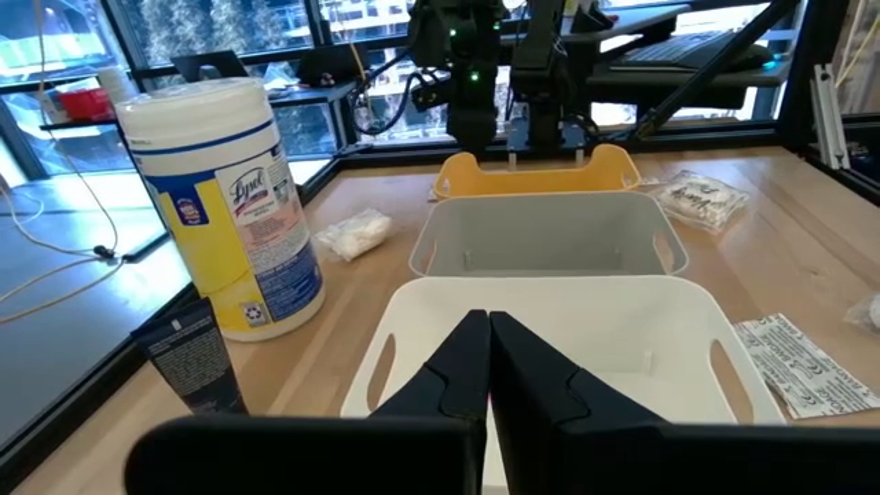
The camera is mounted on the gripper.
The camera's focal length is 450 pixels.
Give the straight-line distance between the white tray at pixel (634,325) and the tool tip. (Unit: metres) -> It measures 0.214 metres.
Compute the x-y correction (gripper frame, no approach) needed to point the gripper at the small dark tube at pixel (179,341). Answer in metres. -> Move 0.176 metres to the left and 0.091 metres down.
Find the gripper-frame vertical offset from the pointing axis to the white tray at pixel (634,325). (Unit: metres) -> For the arm to point straight at the white tray at pixel (634,325), its up/down shift in gripper coordinates is 0.088 metres down.
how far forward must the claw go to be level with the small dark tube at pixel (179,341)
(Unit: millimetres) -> 143 millimetres in the pointing direction.
